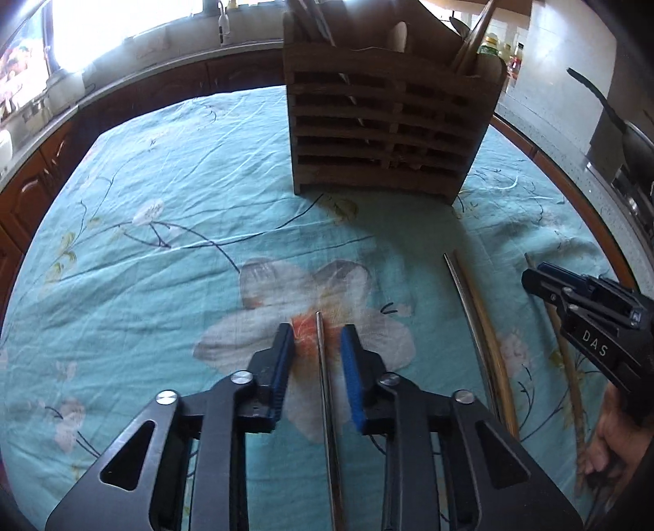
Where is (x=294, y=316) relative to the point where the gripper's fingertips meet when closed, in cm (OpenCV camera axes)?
(-1.1, -0.9, 0.3)

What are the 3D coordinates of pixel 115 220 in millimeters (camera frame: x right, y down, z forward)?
(-182, -43, 174)

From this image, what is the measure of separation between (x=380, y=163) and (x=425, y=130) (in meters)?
0.043

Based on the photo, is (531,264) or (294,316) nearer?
(294,316)

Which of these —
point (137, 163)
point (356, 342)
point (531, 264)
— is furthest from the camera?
point (137, 163)

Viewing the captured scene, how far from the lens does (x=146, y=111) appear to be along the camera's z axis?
80.8 cm

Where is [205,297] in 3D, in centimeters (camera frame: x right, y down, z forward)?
(-6.4, 1.7, 13.7)

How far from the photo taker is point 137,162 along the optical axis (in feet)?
0.760

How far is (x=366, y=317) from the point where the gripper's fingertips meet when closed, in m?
0.029

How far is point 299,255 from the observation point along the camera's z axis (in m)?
0.157

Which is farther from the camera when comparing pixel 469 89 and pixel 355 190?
pixel 355 190

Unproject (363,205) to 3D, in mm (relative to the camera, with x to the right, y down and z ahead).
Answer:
(37, -47, 185)

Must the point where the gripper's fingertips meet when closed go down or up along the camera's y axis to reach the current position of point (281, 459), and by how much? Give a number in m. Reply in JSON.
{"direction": "down", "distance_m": 0.053}

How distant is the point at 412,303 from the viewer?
0.456ft

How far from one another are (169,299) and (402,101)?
190mm

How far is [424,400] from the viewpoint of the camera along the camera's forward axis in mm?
66

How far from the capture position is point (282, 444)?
3.74 inches

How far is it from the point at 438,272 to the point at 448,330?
0.041 m

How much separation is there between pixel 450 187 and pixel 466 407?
177mm

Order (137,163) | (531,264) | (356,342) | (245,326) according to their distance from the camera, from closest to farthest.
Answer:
(356,342), (245,326), (531,264), (137,163)

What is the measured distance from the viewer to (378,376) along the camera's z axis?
0.267ft

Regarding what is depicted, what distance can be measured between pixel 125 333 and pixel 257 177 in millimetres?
160

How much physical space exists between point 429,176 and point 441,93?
0.070 metres

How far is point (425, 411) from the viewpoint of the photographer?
6.2 cm

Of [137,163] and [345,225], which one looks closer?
[345,225]

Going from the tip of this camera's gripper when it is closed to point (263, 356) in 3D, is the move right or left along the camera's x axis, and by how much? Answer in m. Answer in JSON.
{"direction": "left", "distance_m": 0.020}

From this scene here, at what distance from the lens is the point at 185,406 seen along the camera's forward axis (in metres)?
0.066
